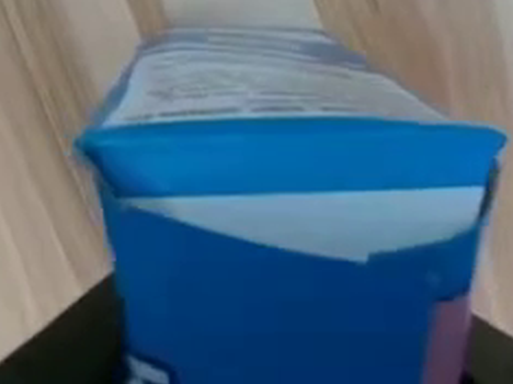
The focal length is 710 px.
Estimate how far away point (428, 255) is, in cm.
6.1
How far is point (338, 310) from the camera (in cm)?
6.2
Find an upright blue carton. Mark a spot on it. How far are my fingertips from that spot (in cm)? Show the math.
Where the fingertips would meet: at (245, 289), depth ≈ 10.9 cm
Upright blue carton: at (288, 253), depth ≈ 6.2 cm
Ahead = object depth - fingertip depth = 6.2 - 10.9 = -4.7 cm
Right of the fingertips ≈ -0.1 cm
Down from the fingertips ≈ -1.1 cm
Total distance = √(ahead² + right² + down²) = √((-4.7)² + (-0.1)² + (-1.1)²) = 4.8 cm
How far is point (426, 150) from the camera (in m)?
0.060
